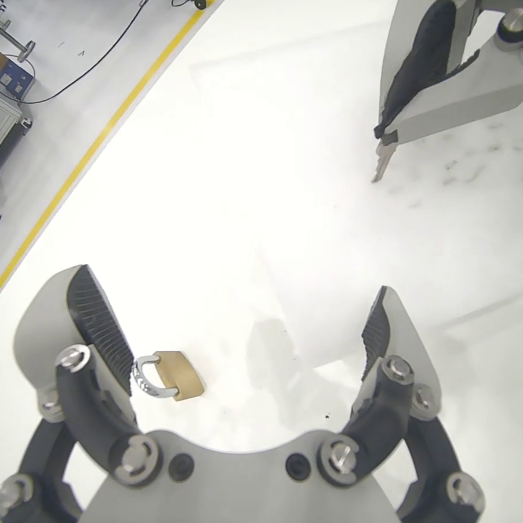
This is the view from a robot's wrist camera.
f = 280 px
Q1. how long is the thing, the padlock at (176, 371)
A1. Approx. 4.3 cm.

